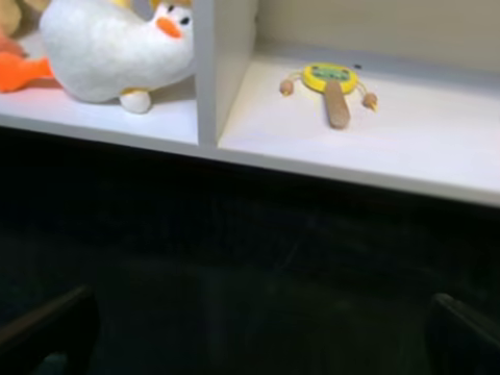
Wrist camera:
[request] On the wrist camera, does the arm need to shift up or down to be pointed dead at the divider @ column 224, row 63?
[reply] up
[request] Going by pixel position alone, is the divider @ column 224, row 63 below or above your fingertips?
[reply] above
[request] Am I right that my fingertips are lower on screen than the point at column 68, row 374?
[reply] no
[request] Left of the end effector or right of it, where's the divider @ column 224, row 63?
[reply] left
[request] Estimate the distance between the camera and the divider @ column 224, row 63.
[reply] 0.229 m
